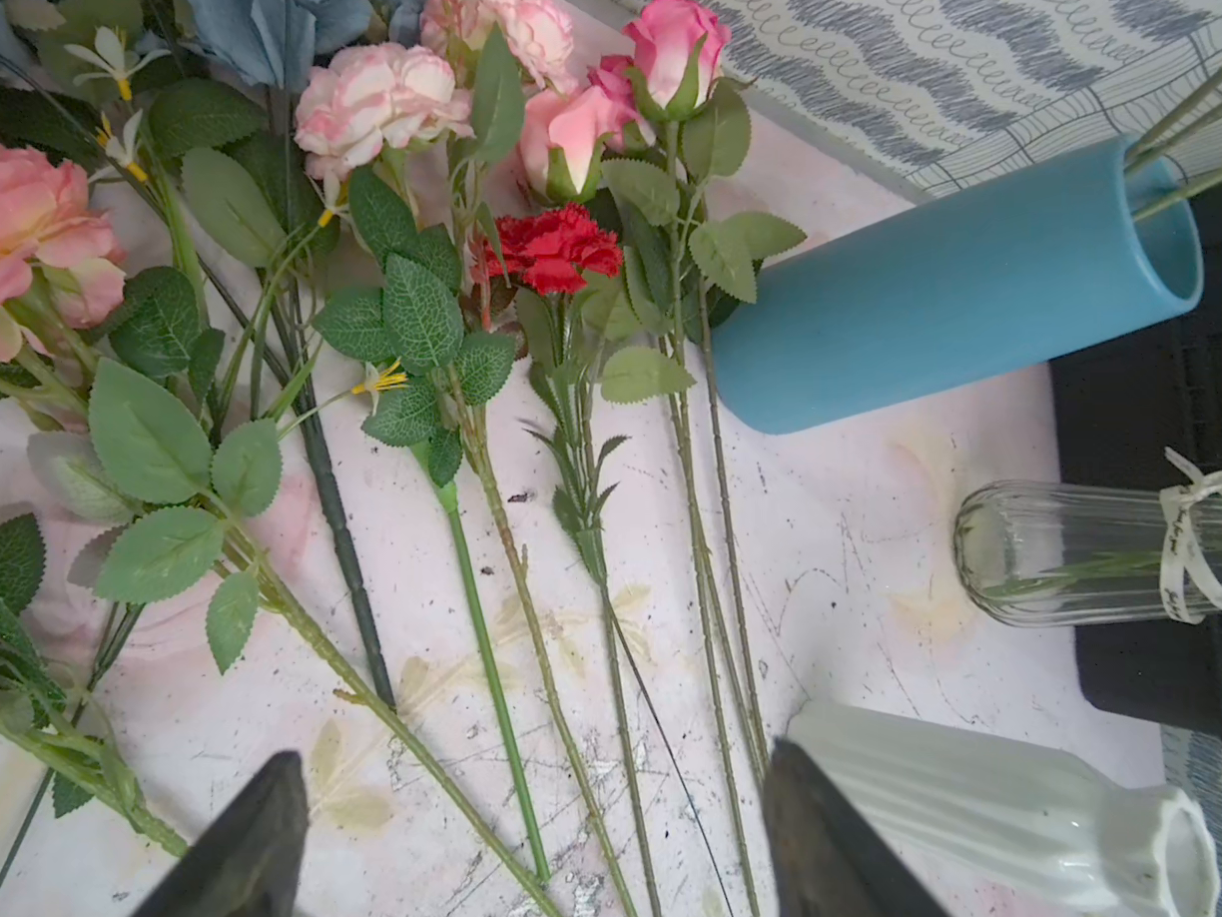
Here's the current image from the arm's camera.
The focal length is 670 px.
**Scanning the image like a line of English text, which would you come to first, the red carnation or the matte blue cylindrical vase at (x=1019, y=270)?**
the red carnation

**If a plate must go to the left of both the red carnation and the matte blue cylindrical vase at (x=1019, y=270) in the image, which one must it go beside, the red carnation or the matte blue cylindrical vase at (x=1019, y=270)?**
the red carnation

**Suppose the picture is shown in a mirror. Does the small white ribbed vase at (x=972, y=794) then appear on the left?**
yes

